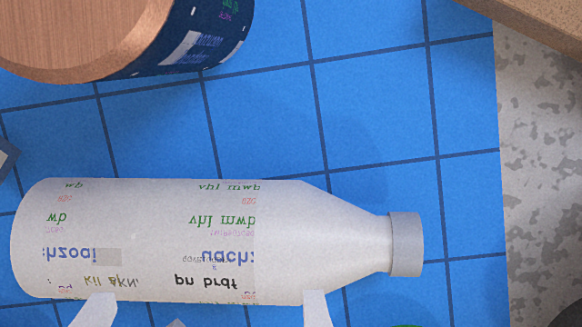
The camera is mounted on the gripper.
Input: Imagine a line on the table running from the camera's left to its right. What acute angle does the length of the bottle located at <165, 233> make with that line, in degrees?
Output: 1°
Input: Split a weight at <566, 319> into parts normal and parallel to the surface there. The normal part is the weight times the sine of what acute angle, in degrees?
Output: 0°
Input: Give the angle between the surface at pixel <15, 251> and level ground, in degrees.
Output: 9°
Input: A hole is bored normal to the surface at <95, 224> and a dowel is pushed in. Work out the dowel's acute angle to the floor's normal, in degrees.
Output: 33°
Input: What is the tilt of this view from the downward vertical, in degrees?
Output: 14°
